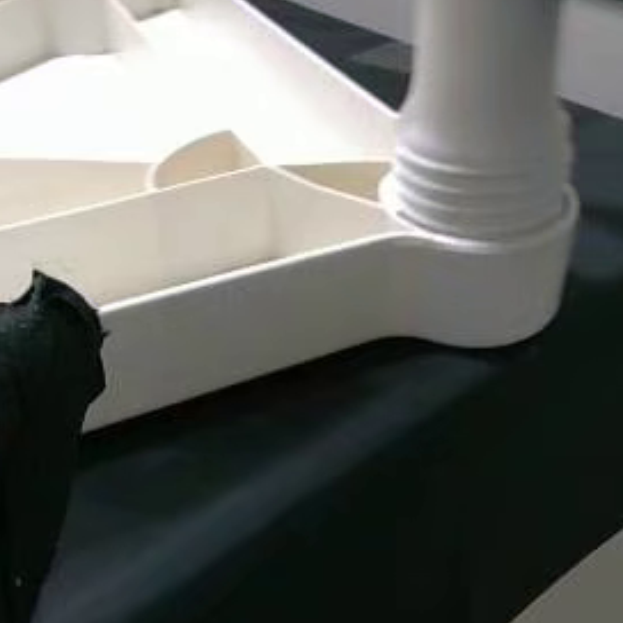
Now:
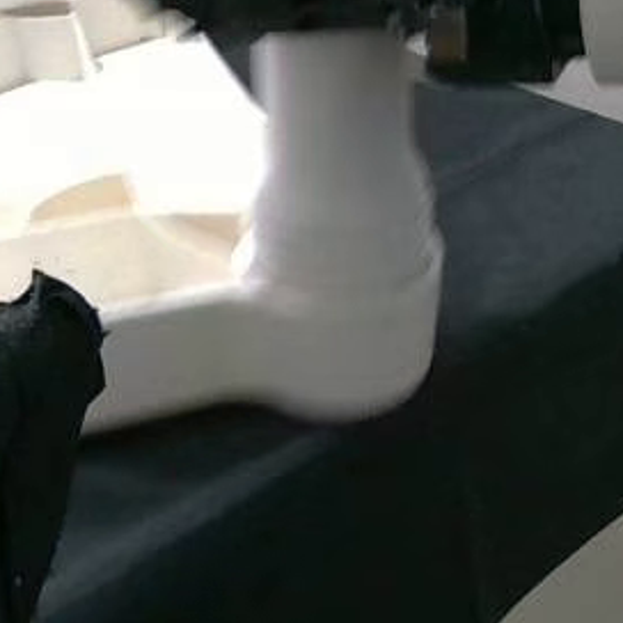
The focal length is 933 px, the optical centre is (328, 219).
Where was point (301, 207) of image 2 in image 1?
moved
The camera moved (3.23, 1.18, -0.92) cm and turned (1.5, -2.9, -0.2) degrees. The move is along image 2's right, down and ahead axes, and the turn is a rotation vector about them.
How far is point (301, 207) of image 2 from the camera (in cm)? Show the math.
In image 1: it moved, so can't triangulate
Depth by eye ≈ 25.8 cm
